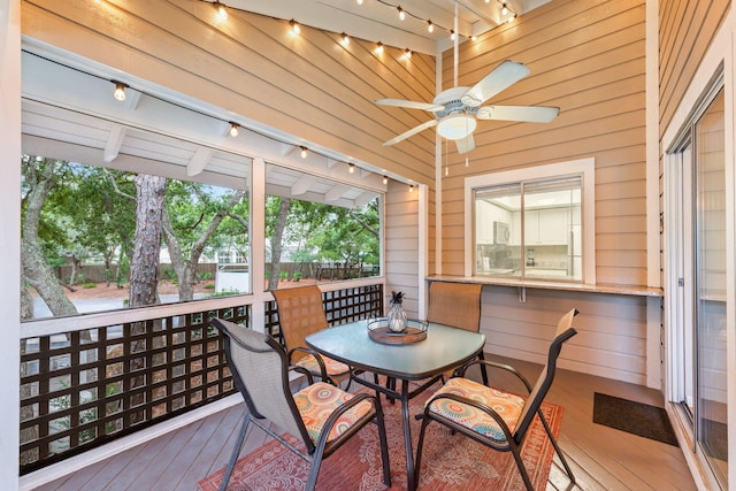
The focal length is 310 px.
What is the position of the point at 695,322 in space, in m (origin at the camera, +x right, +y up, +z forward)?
(2.23, -0.52, 2.12)

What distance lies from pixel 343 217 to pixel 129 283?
2.58 meters

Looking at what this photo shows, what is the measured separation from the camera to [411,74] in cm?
422

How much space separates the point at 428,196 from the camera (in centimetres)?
457

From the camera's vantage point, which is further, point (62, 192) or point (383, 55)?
point (383, 55)

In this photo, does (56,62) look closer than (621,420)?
Yes

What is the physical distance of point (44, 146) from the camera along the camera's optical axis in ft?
6.66

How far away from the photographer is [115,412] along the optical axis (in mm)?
2293

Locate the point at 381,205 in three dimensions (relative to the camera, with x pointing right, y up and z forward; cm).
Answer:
(21, 63, 489)

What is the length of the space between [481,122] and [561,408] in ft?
11.3

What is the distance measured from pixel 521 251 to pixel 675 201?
158 cm

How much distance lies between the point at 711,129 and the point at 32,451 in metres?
4.47

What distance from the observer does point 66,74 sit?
1940 mm

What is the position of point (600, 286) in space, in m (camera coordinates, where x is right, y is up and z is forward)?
(2.46, -0.44, 3.28)

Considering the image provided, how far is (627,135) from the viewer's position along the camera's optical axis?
10.8 feet

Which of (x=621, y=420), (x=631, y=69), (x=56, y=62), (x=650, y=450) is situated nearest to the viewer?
(x=56, y=62)

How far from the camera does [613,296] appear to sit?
134 inches

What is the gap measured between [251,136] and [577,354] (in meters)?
4.25

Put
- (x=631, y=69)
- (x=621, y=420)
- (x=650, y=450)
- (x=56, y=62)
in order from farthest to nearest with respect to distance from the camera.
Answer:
(x=631, y=69) → (x=621, y=420) → (x=650, y=450) → (x=56, y=62)

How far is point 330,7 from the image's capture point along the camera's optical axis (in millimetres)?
2939

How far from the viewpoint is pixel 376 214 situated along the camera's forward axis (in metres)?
4.88

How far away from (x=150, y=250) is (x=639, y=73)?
4.95 meters

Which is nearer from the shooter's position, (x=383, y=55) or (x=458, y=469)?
(x=458, y=469)
